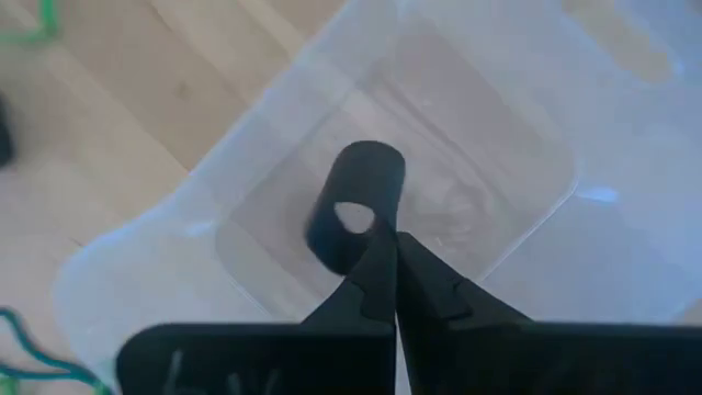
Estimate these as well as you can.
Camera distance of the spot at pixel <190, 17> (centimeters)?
about 18.2 cm
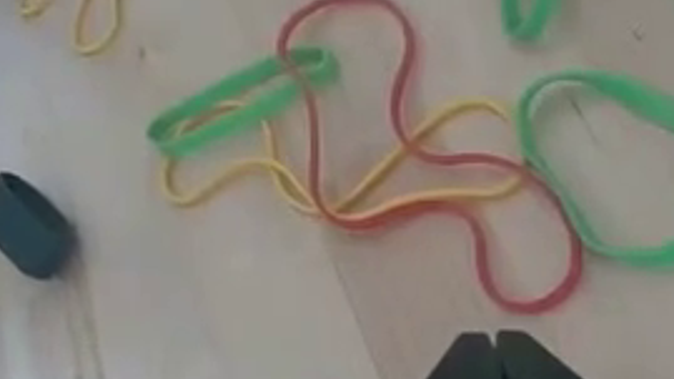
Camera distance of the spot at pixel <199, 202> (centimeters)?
about 28.7 cm
